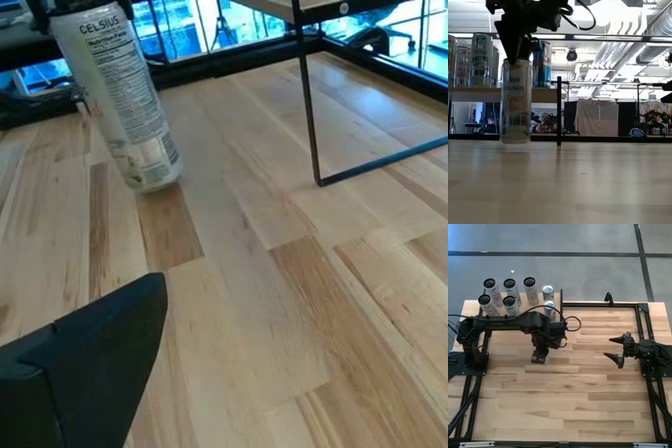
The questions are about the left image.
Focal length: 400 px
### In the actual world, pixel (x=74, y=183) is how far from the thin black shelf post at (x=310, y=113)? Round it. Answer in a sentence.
I'd say 0.28 metres.

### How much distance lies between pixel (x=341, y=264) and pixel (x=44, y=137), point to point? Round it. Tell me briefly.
About 0.49 metres apart.

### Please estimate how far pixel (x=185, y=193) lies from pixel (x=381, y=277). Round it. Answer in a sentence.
They're about 0.21 metres apart.

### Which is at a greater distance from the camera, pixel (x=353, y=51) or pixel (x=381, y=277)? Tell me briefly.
Pixel (x=353, y=51), by depth.

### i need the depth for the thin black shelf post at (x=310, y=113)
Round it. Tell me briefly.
Close to 0.32 metres.

